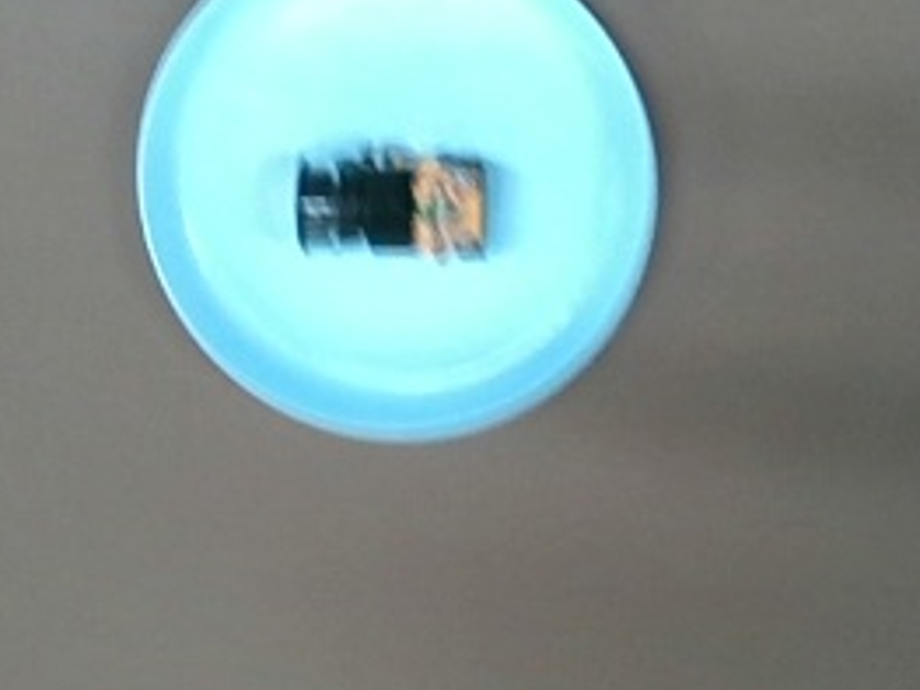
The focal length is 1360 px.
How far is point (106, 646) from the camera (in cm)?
56.5
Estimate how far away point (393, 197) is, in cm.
48.5
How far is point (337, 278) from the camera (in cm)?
51.3
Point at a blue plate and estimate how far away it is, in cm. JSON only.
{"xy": [365, 33], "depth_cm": 48.8}
